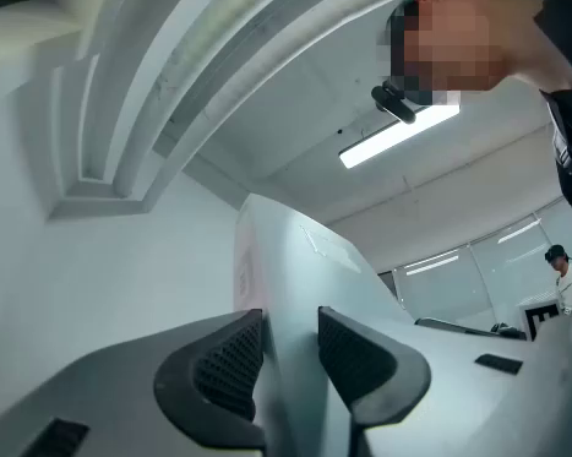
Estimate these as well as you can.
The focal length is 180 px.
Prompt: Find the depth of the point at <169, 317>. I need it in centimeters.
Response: It's 99.5 cm away.

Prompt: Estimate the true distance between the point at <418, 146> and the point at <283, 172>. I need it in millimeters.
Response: It comes to 1726 mm.

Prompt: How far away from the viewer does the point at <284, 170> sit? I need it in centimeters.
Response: 231.5 cm.

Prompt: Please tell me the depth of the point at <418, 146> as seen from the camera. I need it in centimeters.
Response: 181.8 cm from the camera.

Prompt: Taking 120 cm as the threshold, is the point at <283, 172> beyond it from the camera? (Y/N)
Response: Y

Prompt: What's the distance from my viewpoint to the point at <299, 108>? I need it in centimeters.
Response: 160.1 cm or so.

